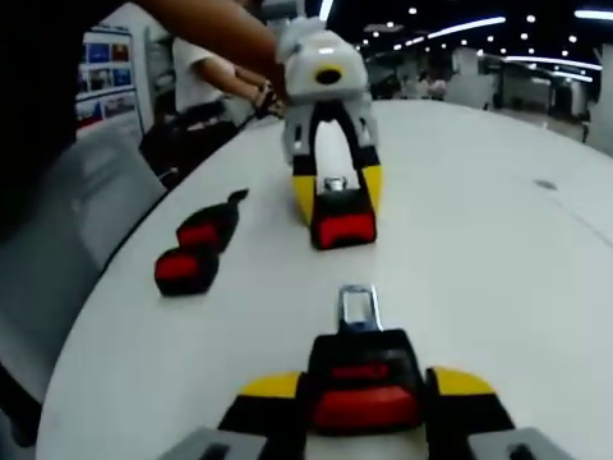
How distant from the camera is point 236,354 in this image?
148 millimetres

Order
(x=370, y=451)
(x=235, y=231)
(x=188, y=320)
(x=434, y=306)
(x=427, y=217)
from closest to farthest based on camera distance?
(x=370, y=451)
(x=434, y=306)
(x=188, y=320)
(x=427, y=217)
(x=235, y=231)

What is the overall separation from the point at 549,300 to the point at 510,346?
5.7 centimetres

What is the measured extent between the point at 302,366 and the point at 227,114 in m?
1.287

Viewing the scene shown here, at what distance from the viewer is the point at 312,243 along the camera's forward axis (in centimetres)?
23.6

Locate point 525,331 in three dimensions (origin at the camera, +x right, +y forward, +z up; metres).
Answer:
(0.127, 0.111, -0.059)

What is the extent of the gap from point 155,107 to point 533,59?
657.6 centimetres

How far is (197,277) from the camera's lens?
192mm

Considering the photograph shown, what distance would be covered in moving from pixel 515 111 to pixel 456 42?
212.5 centimetres

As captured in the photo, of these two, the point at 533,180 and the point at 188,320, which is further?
the point at 533,180

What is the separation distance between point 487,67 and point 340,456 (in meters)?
6.871

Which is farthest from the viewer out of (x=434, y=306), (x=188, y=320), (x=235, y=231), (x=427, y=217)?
(x=235, y=231)

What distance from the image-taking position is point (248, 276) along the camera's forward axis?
8.36 inches

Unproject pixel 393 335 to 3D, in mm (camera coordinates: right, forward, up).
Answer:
(39, 111, -48)

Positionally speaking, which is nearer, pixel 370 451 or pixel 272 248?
pixel 370 451

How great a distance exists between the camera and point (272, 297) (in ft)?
0.612

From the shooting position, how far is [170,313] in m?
0.190

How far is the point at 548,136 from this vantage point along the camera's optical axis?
566 millimetres

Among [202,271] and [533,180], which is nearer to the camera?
[202,271]

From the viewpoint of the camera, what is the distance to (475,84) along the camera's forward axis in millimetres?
1177

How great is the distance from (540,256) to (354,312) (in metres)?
0.166

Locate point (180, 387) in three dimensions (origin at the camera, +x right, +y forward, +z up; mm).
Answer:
(-82, 130, -91)

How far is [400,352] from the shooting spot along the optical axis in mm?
101
